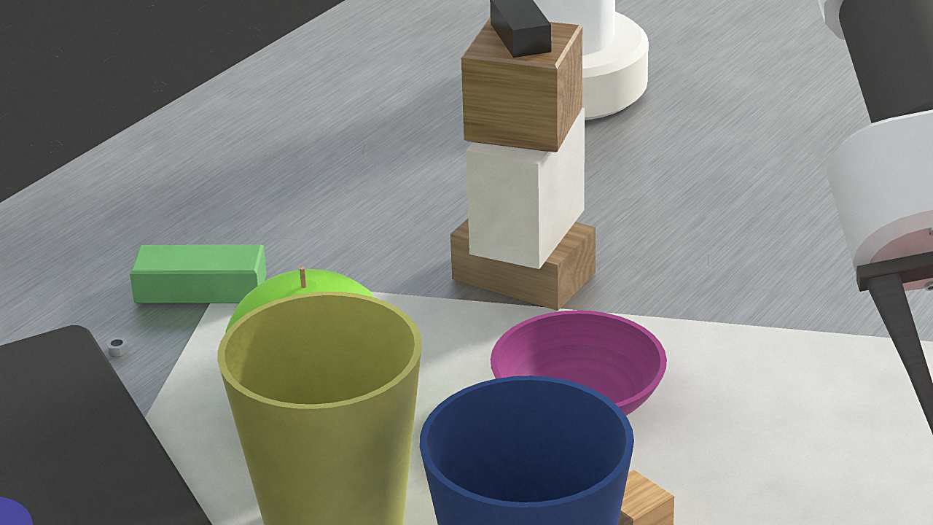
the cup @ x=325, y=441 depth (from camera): 77 cm
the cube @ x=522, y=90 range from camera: 93 cm
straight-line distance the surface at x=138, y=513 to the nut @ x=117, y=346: 14 cm
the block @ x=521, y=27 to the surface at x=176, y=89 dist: 203 cm
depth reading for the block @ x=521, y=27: 92 cm
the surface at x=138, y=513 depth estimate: 84 cm
